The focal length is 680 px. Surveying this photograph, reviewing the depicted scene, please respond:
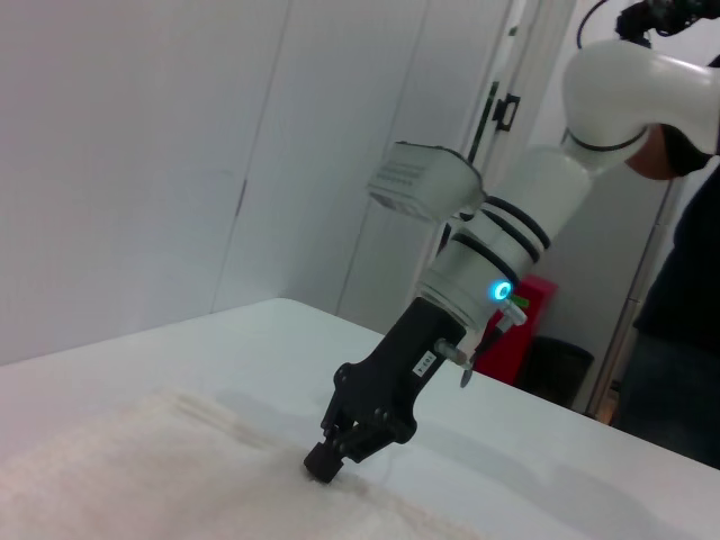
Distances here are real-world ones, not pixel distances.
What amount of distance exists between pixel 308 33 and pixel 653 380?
80.7cm

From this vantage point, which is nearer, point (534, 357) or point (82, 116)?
point (82, 116)

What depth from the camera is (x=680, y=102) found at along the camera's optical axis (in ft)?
1.38

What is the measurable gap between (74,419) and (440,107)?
86.4cm

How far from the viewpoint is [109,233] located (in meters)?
0.57

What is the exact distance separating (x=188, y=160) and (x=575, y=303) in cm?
258.9

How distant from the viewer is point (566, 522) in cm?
53.0

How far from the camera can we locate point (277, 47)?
68.5cm

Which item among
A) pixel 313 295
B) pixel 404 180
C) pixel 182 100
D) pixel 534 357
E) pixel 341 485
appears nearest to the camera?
pixel 404 180

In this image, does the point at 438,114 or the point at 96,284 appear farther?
the point at 438,114

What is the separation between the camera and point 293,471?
0.48 metres

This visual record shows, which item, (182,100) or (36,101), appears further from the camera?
(182,100)

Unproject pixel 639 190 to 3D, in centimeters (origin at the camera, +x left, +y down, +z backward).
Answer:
(-115.0, -33.1, -276.8)

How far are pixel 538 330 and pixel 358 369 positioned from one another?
2.72m

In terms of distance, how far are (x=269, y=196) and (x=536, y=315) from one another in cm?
230.1

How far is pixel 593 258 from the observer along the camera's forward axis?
2895mm

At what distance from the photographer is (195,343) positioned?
675 millimetres

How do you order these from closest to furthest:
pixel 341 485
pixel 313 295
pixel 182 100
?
pixel 341 485
pixel 182 100
pixel 313 295

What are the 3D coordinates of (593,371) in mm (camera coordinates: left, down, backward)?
(-1020, 418, -2920)

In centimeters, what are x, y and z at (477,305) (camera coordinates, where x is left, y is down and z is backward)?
(-8.0, 2.1, -43.8)

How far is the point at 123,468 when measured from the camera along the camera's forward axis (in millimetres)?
429

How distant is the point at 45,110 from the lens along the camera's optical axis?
0.47 m

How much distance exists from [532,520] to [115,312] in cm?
38.8
